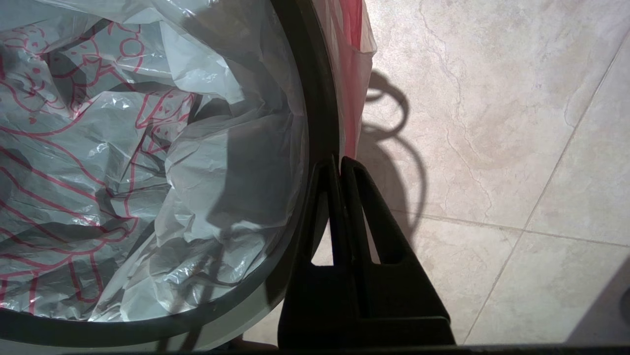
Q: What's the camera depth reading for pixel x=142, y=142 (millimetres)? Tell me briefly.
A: It's 247 millimeters away.
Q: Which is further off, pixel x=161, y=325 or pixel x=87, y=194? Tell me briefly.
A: Pixel x=87, y=194 is the farther one.
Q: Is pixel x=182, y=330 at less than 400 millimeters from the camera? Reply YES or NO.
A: YES
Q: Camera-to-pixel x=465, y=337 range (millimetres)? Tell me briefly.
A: Approximately 557 millimeters.
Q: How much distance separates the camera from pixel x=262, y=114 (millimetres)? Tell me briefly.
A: Somewhere near 167 millimeters.
